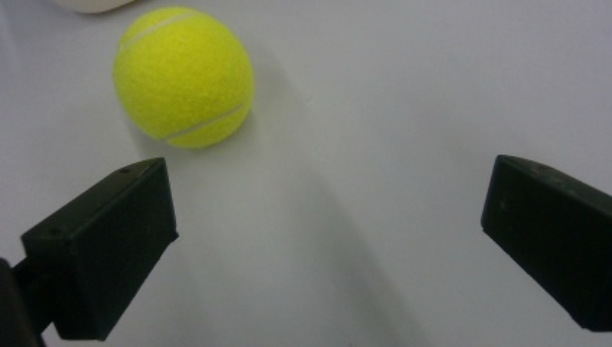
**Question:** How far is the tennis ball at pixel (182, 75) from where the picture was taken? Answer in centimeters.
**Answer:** It's roughly 13.2 cm from the lens.

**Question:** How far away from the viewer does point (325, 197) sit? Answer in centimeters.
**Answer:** That's 17.5 cm.

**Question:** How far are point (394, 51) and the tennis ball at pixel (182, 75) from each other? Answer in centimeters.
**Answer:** That's roughly 14.7 cm.

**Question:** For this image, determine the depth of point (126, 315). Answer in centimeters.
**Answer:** It's 15.0 cm away.

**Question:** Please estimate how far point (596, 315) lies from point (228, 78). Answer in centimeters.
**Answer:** Straight line: 14.2 cm.

